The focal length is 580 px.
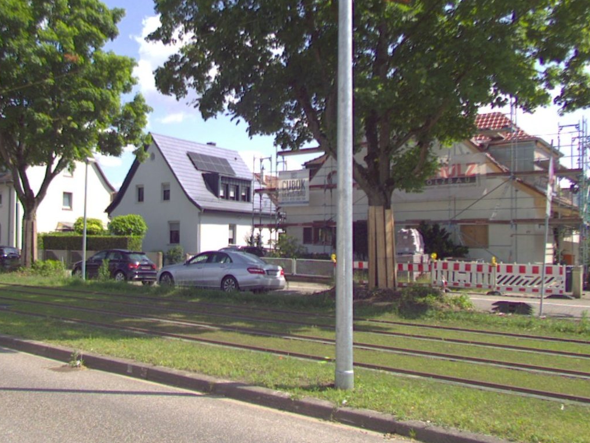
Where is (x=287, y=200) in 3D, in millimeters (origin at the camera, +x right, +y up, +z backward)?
(-483, 1111, -32509)

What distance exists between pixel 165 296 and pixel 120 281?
4.32 metres

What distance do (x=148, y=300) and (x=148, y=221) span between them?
24.8 meters

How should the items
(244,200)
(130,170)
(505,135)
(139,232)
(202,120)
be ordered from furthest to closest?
(244,200) → (130,170) → (139,232) → (505,135) → (202,120)

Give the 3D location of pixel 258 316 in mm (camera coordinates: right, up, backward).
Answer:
(-837, -2065, -12987)

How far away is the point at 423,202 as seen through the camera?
97.2 ft

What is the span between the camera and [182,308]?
14398 mm

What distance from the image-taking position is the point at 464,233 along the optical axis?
28.5m

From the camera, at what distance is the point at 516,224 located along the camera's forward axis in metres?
26.9

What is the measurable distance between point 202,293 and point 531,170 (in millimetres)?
18088

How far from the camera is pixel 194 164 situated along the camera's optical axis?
4122cm

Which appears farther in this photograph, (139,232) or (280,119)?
(139,232)

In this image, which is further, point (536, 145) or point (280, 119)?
point (536, 145)

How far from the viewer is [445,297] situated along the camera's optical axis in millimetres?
14913

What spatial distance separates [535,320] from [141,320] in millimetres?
7979

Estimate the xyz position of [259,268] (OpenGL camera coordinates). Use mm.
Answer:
(-1136, -1415, -18122)

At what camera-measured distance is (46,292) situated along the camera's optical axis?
18007 millimetres

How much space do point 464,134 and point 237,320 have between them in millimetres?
10061

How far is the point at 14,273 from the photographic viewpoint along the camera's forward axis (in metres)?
24.5

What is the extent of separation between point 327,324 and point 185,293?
253 inches

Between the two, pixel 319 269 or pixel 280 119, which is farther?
pixel 319 269

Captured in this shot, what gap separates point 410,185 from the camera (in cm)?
1503

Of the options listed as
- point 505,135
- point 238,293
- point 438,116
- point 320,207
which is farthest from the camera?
point 320,207
